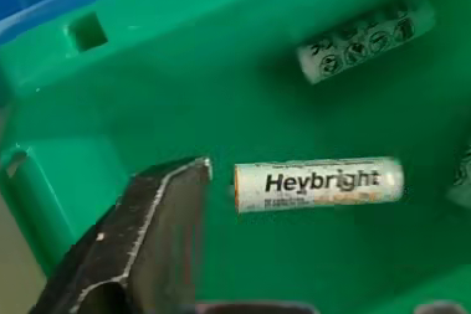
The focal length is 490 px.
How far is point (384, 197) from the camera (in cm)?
14.4
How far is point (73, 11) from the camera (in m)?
0.088
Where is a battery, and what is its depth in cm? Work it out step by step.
Pixel: (296, 184)
Edge pixels: (234, 188), (403, 179)
Size in the image = √((403 - 234)² + (188 - 179)²) = 169 px
Real size ≈ 4.8 cm
Depth = focal length · real size / size in the image = 490 · 4.8 / 169 = 13.9 cm
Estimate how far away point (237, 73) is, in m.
0.164
